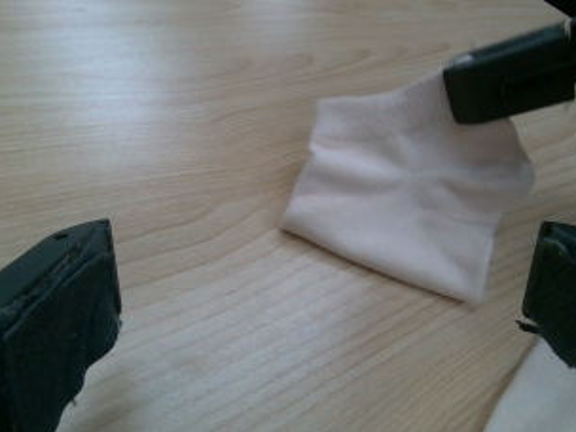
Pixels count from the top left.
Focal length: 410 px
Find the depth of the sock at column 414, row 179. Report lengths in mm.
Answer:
168 millimetres, roughly.
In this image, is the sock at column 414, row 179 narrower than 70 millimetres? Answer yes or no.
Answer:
no
